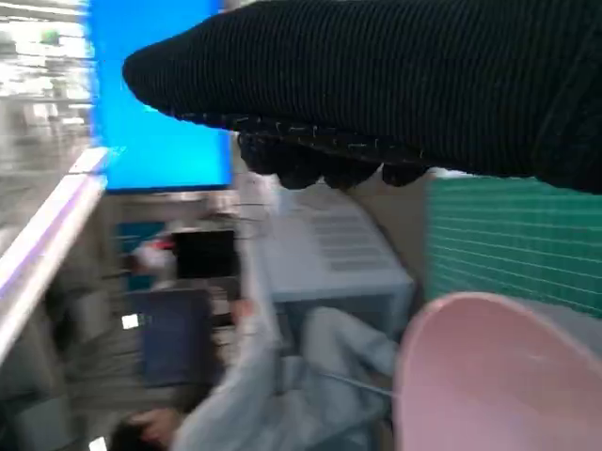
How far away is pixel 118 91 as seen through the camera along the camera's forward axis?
60.0 cm

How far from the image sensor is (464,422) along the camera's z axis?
0.707 feet

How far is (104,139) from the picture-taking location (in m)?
0.598

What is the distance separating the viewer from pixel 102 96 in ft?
1.968

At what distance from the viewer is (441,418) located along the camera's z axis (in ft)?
0.726

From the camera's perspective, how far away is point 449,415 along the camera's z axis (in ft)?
0.721

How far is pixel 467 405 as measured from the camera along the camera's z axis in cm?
21.6

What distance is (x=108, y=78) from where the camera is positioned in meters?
0.600

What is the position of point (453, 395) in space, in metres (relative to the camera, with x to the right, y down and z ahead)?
(0.090, 0.100, 0.220)

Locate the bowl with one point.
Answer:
(499, 377)

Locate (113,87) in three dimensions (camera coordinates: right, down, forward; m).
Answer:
(-0.298, -0.218, 0.601)
